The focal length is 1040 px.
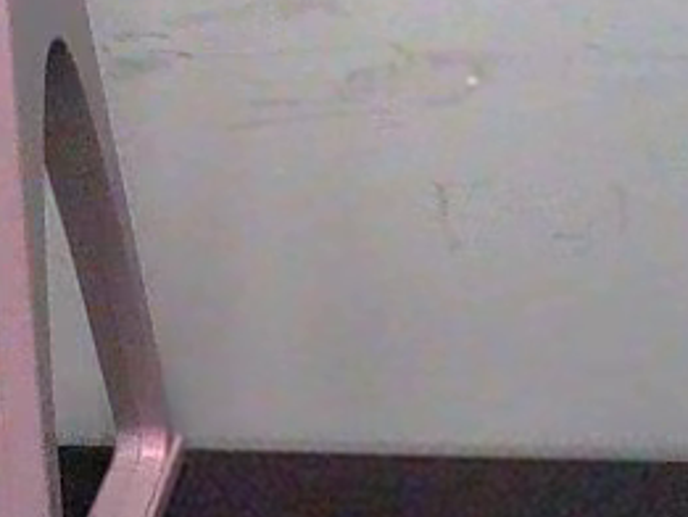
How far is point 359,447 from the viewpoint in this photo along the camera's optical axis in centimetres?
44.5

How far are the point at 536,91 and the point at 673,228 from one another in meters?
0.073

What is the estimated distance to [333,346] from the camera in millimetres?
429

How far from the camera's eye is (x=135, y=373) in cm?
39.5

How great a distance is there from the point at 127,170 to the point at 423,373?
144 mm

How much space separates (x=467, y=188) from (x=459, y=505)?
0.391ft

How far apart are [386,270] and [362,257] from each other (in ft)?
0.035

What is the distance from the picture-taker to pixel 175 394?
0.437 meters

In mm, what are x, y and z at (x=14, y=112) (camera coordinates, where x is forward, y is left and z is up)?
(255, 82, 37)

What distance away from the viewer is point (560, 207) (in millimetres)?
406

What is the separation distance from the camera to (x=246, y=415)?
0.441m

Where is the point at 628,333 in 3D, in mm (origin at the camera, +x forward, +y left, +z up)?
(423, -108, -30)

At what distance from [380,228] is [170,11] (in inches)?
4.42

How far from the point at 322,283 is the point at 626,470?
0.140 meters

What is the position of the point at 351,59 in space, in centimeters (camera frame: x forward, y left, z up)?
(38.7, -0.1, 7.0)

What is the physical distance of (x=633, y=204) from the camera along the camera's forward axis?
40.5 centimetres

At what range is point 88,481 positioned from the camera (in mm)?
412

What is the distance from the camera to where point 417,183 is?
1.323 feet
